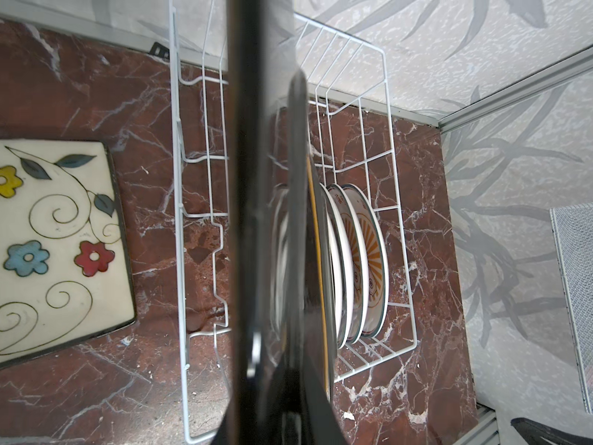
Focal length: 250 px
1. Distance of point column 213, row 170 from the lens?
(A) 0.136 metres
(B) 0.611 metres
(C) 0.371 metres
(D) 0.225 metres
C
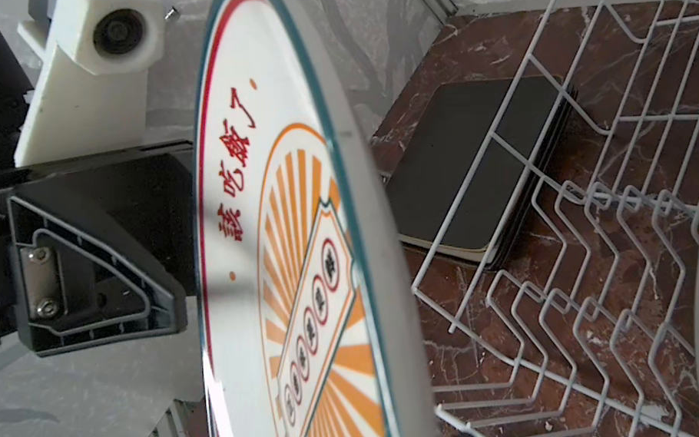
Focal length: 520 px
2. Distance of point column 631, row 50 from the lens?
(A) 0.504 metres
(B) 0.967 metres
A
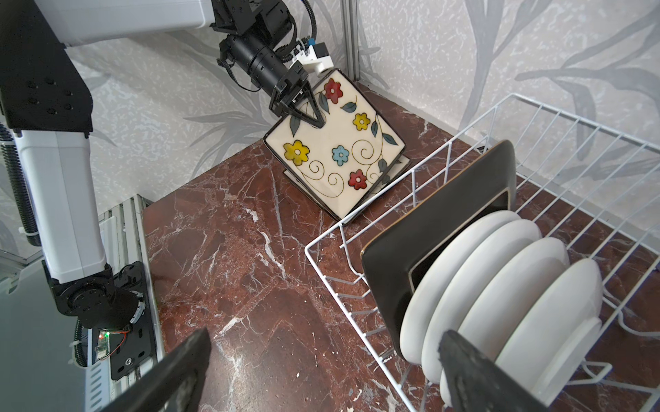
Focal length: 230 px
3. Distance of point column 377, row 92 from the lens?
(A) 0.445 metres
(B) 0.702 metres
B
